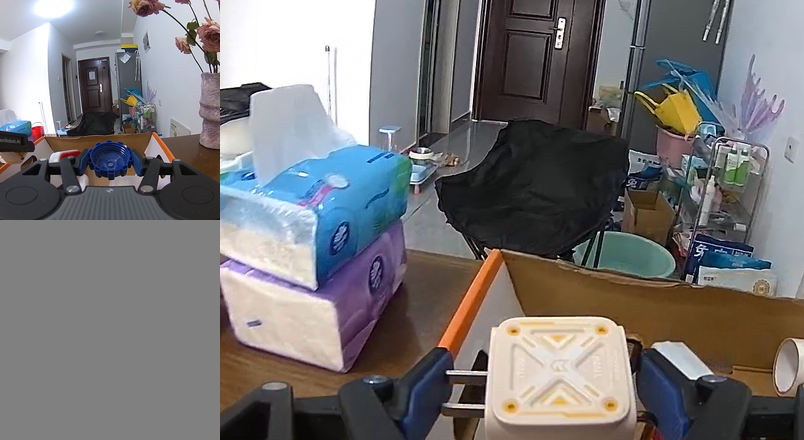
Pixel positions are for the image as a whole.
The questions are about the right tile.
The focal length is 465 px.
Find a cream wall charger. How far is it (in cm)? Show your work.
Pixel: (562, 389)
Opposite edges: (485, 394), (635, 391)
Span in pixels = √((635 - 485)² + (394 - 391)²) = 150 px
True span ≈ 4.1 cm
Distance = focal length · true span / span in pixels = 465 · 4.1 / 150 = 12.7 cm
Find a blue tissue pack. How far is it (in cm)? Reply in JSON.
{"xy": [314, 211], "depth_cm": 24.6}
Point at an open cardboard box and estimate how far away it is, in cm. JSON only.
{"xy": [673, 308], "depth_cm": 32.5}
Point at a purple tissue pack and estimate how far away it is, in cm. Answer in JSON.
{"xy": [314, 308], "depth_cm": 26.6}
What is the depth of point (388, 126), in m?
2.777
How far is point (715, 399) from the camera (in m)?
0.091
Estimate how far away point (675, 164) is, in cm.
244.0
